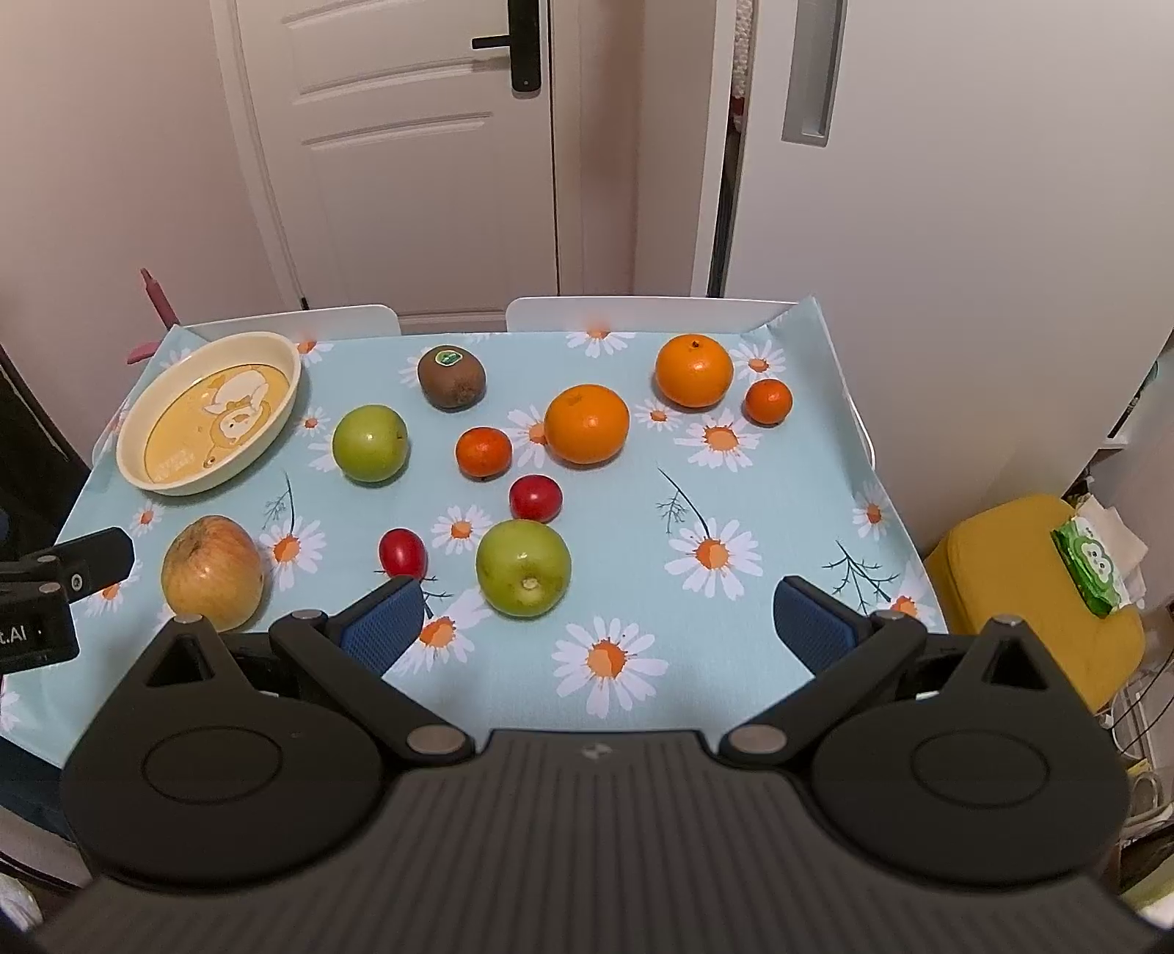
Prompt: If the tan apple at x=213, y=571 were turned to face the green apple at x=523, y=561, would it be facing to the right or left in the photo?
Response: Right.

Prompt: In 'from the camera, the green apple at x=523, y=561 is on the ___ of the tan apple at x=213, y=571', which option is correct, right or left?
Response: Right.

